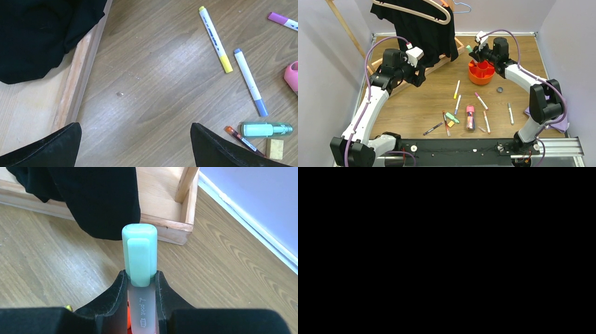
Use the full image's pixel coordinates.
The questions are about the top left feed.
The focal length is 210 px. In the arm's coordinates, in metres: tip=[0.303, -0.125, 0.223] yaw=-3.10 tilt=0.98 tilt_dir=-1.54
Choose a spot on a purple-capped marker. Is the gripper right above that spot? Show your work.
Purple-capped marker: at (292, 25)
Going straight down, the gripper lands at: (138, 125)
Error right in the picture ≈ 0.267 m
Error up in the picture ≈ 0.173 m
Picture right, in the arm's axes = (cos(yaw), sin(yaw)) = (cos(-3.10), sin(-3.10)) = (-0.999, -0.042)
Picture up, in the arm's axes = (-sin(yaw), cos(yaw)) = (0.042, -0.999)
Move = error right × picture right + error up × picture up = 0.267 × (-0.999, -0.042) + 0.173 × (0.042, -0.999) = (-0.259, -0.184) m
New position = tip + move = (0.303, -0.125) + (-0.259, -0.184) = (0.044, -0.309) m
Length of the move = √((-0.259)² + (-0.184)²) = 0.318 m
Lined up (within 0.02 m)? 0.318 ≥ 0.02, so no
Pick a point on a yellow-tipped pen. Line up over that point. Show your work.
Yellow-tipped pen: at (216, 39)
Going straight down, the gripper lands at: (138, 125)
Error right in the picture ≈ 0.131 m
Error up in the picture ≈ 0.146 m
Picture right, in the arm's axes = (cos(yaw), sin(yaw)) = (cos(-3.10), sin(-3.10)) = (-0.999, -0.042)
Picture up, in the arm's axes = (-sin(yaw), cos(yaw)) = (0.042, -0.999)
Move = error right × picture right + error up × picture up = 0.131 × (-0.999, -0.042) + 0.146 × (0.042, -0.999) = (-0.125, -0.151) m
New position = tip + move = (0.303, -0.125) + (-0.125, -0.151) = (0.178, -0.276) m
Length of the move = √((-0.125)² + (-0.151)²) = 0.196 m
Lined up before the move (within 0.02 m)? 0.196 ≥ 0.02, so no
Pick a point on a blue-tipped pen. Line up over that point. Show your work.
Blue-tipped pen: at (250, 81)
Going straight down, the gripper lands at: (138, 125)
Error right in the picture ≈ 0.188 m
Error up in the picture ≈ 0.074 m
Picture right, in the arm's axes = (cos(yaw), sin(yaw)) = (cos(-3.10), sin(-3.10)) = (-0.999, -0.042)
Picture up, in the arm's axes = (-sin(yaw), cos(yaw)) = (0.042, -0.999)
Move = error right × picture right + error up × picture up = 0.188 × (-0.999, -0.042) + 0.074 × (0.042, -0.999) = (-0.185, -0.082) m
New position = tip + move = (0.303, -0.125) + (-0.185, -0.082) = (0.118, -0.207) m
Length of the move = √((-0.185)² + (-0.082)²) = 0.202 m
Lined up before the move (within 0.02 m)? 0.202 ≥ 0.02, so no
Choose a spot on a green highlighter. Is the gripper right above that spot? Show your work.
Green highlighter: at (266, 129)
Going straight down, the gripper lands at: (138, 125)
Error right in the picture ≈ 0.210 m
Error up in the picture ≈ -0.007 m
Picture right, in the arm's axes = (cos(yaw), sin(yaw)) = (cos(-3.10), sin(-3.10)) = (-0.999, -0.042)
Picture up, in the arm's axes = (-sin(yaw), cos(yaw)) = (0.042, -0.999)
Move = error right × picture right + error up × picture up = 0.210 × (-0.999, -0.042) + (-0.007) × (0.042, -0.999) = (-0.210, -0.002) m
New position = tip + move = (0.303, -0.125) + (-0.210, -0.002) = (0.093, -0.127) m
Length of the move = √((-0.210)² + (-0.002)²) = 0.210 m
Lined up (within 0.02 m)? 0.210 ≥ 0.02, so no
